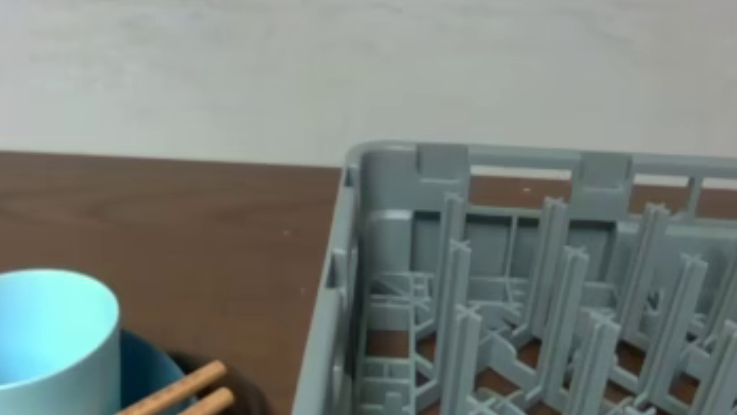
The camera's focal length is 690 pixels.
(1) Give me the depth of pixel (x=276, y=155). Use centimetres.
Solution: I'd say 61 centimetres.
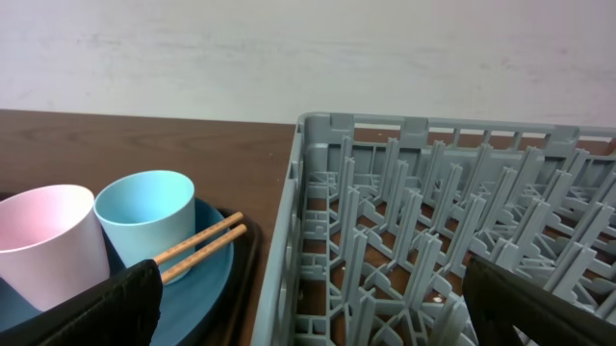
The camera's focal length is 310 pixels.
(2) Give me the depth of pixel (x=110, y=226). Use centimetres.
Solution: I'd say 22 centimetres.
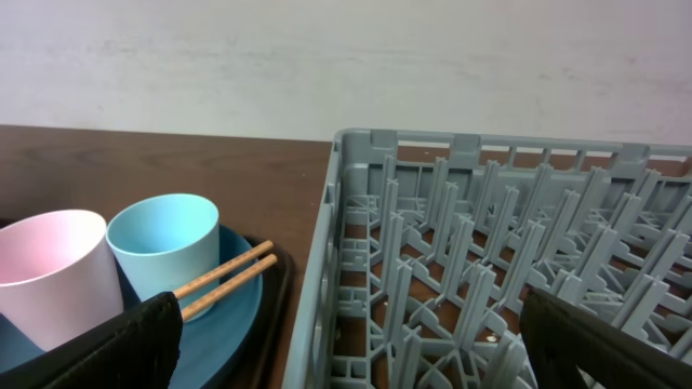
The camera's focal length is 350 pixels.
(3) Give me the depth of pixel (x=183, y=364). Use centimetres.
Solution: I'd say 25 centimetres.
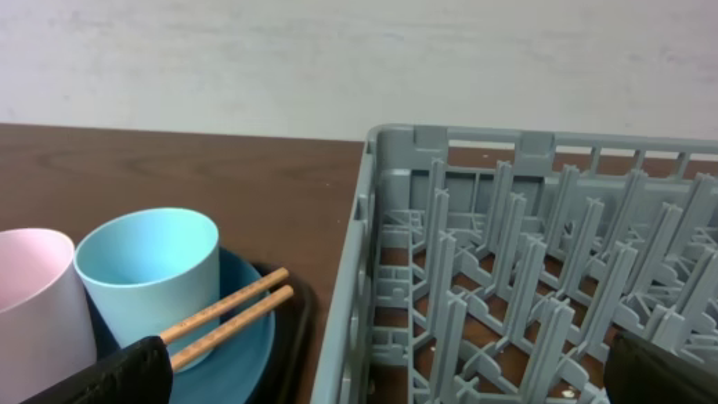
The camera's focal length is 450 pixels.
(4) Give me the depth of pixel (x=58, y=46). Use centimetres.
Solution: I'd say 59 centimetres.
